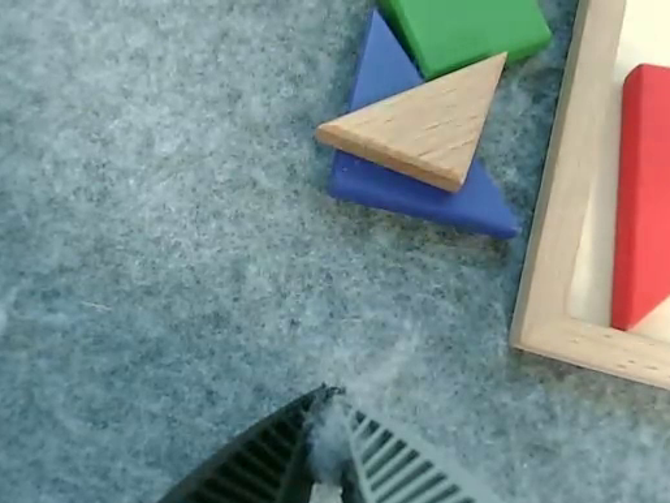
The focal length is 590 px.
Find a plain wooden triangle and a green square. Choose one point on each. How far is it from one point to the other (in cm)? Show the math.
Plain wooden triangle: pixel (422, 133), depth ≈ 13.2 cm
Green square: pixel (448, 35), depth ≈ 14.5 cm
Gap across the image ≈ 2.9 cm
Depth gap = 14.5 − 13.2 = 1.3 cm
Straight-line distance = √(gap across the image² + depth gap²) = √(2.9² + 1.3²) = 3.2 cm
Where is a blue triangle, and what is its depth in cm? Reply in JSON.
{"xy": [476, 207], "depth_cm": 13.9}
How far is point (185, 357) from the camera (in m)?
0.137
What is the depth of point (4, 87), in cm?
14.2
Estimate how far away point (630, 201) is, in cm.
14.4
